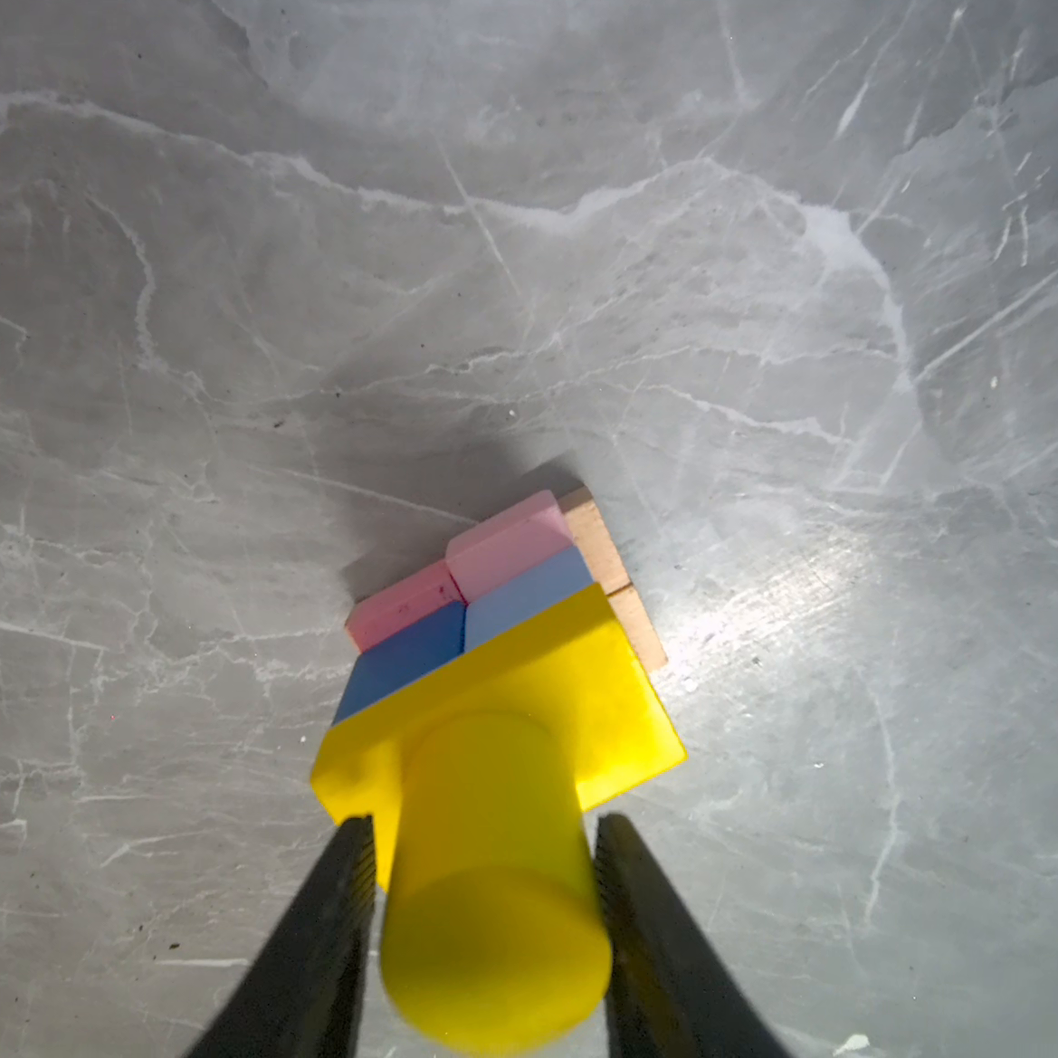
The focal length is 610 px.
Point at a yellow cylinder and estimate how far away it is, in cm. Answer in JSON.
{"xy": [492, 928], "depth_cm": 7.5}
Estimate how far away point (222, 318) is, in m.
0.159
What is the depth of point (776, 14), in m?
0.141
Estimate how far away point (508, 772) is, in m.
0.089
